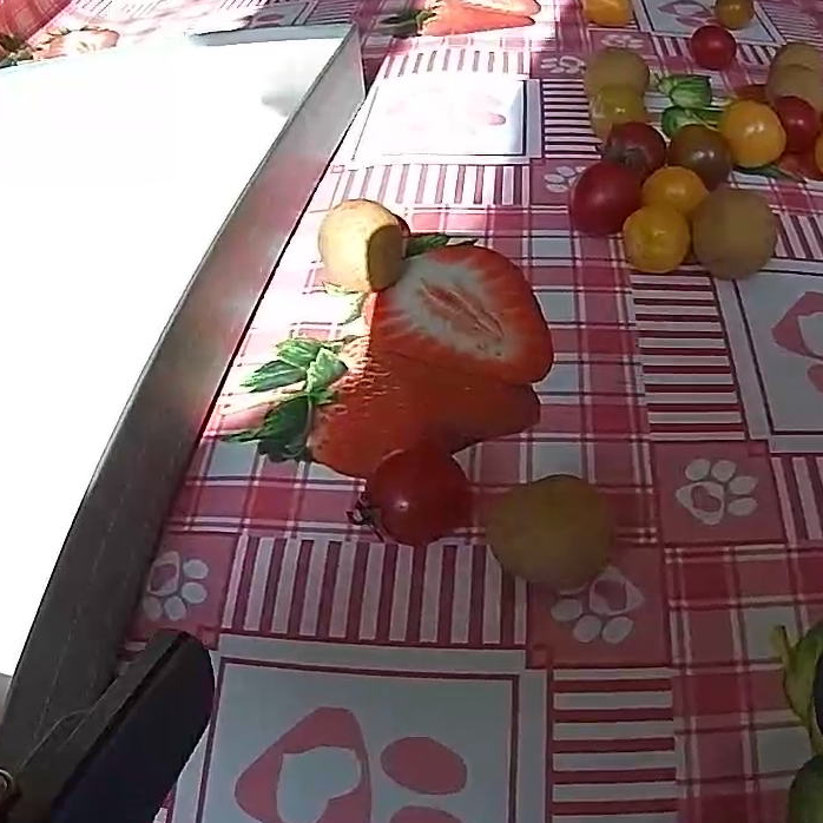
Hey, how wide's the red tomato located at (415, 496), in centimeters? around 2.2 centimeters
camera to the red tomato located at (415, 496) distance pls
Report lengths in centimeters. around 14.9 centimeters
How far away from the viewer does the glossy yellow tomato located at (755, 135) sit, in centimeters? around 22.7 centimeters
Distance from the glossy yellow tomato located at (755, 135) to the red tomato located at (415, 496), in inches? around 6.8 inches
